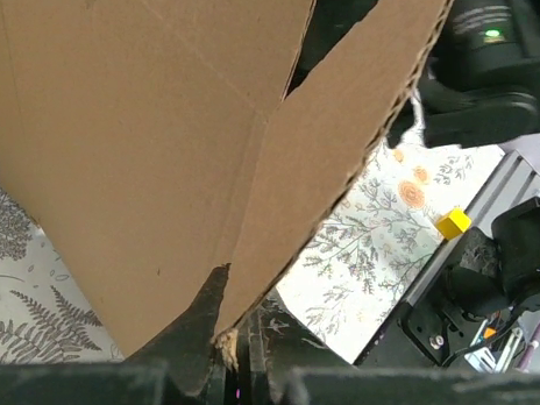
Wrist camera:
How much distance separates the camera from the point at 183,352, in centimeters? 8.1cm
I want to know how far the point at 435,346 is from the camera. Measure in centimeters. 50.5cm
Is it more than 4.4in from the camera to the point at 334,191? No
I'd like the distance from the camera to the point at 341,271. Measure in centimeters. 50.6cm
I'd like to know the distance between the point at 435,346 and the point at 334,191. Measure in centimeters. 47.3cm
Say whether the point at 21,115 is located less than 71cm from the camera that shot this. Yes
